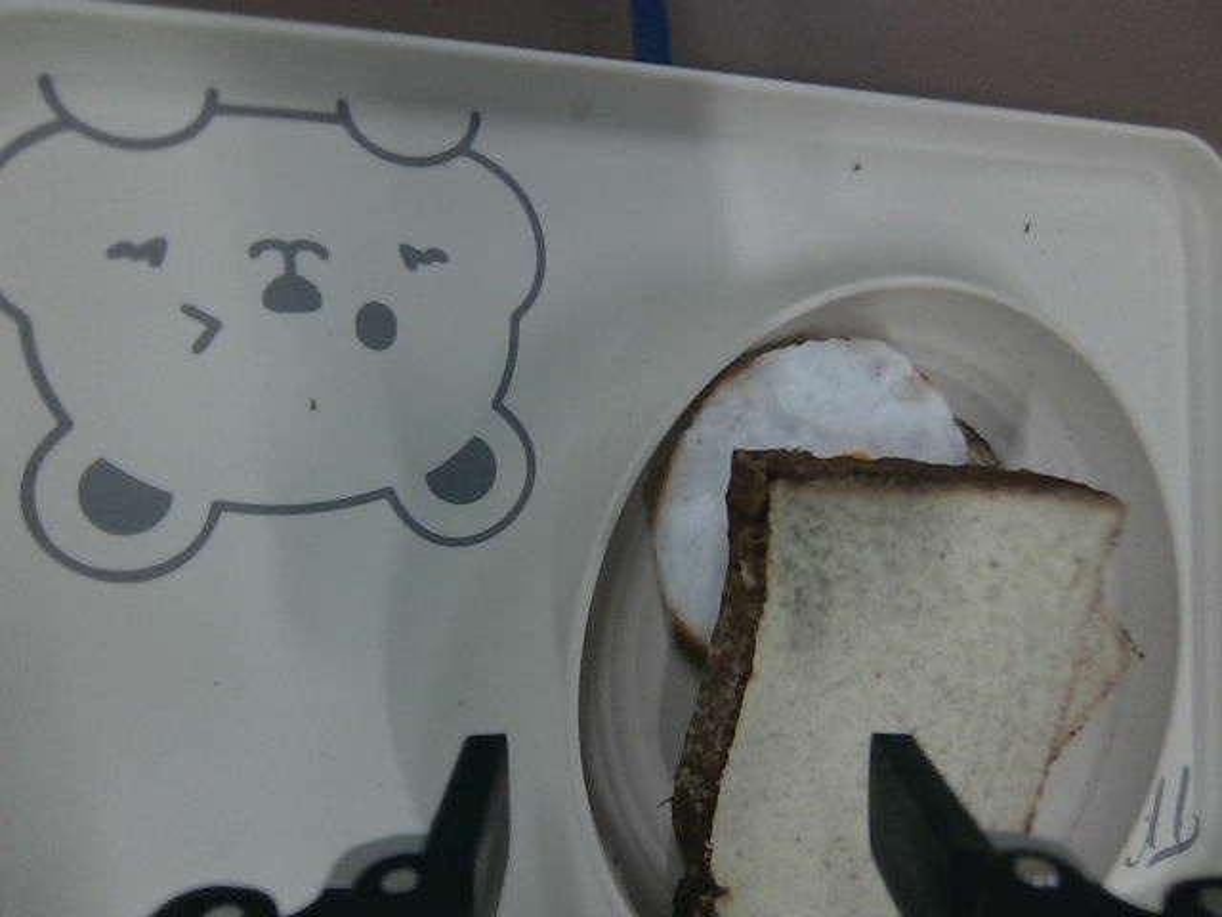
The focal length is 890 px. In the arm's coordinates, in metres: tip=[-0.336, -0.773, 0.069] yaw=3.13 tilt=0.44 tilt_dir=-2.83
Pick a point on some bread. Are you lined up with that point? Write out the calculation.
Bread: pixel (905, 597)
Spot straight below the gripper: (564, 701)
Gap right in the picture ≈ 0.065 m
Gap up in the picture ≈ 0.027 m
Picture right, in the arm's axes = (cos(yaw), sin(yaw)) = (cos(3.13), sin(3.13)) = (-1.000, 0.012)
Picture up, in the arm's axes = (-sin(yaw), cos(yaw)) = (-0.012, -1.000)
Move = gap right × picture right + gap up × picture up = 0.065 × (-1.000, 0.012) + 0.027 × (-0.012, -1.000) = (-0.065, -0.026) m
Goal = tip + move = (-0.336, -0.773) + (-0.065, -0.026) = (-0.401, -0.799) m
Length of the move = √((-0.065)² + (-0.026)²) = 0.070 m
Lined up (within 0.02 m)? 0.070 ≥ 0.02, so no
